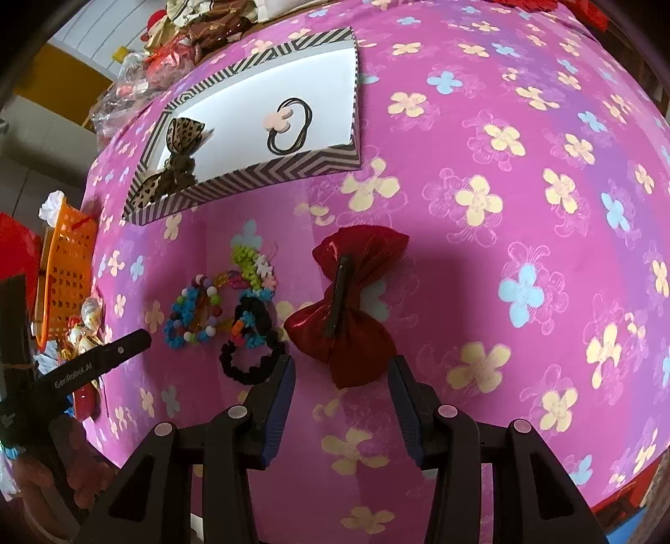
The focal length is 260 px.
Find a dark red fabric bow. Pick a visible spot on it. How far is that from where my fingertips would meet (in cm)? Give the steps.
Where the fingertips would meet: at (339, 367), depth ≈ 12.9 cm
Dark red fabric bow: at (361, 348), depth ≈ 16.3 cm
Forward = object depth - fingertip depth = 16.3 - 12.9 = 3.4 cm
Right of the fingertips ≈ 1.4 cm
Down from the fingertips ≈ -0.3 cm
Straight-line distance = sqrt(forward^2 + right^2 + down^2) = sqrt(3.4^2 + 1.4^2 + (-0.3)^2) = 3.7 cm
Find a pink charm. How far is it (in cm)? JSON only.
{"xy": [275, 119], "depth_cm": 22.1}
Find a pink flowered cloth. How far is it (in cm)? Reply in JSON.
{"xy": [517, 155], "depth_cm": 15.3}
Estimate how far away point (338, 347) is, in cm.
16.7
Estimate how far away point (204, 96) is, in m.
0.280
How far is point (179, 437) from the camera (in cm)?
6.3
